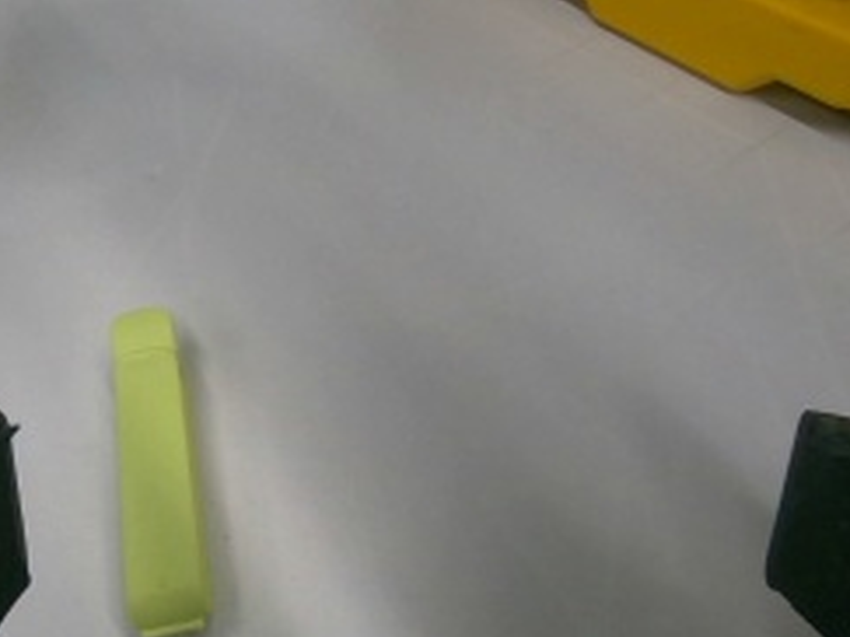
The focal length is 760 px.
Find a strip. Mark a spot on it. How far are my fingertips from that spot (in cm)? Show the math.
Where the fingertips would meet: pixel (391, 460), depth: about 11.2 cm
Strip: pixel (162, 498), depth: about 13.6 cm
Ahead = object depth - fingertip depth = 13.6 - 11.2 = 2.4 cm
Right of the fingertips: about -3.9 cm
Down from the fingertips: about 0.8 cm
Total distance = sqrt(ahead^2 + right^2 + down^2) = sqrt(2.4^2 + (-3.9)^2 + 0.8^2) = 4.6 cm
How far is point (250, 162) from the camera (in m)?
0.199
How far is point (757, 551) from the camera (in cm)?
12.9
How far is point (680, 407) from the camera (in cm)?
14.6
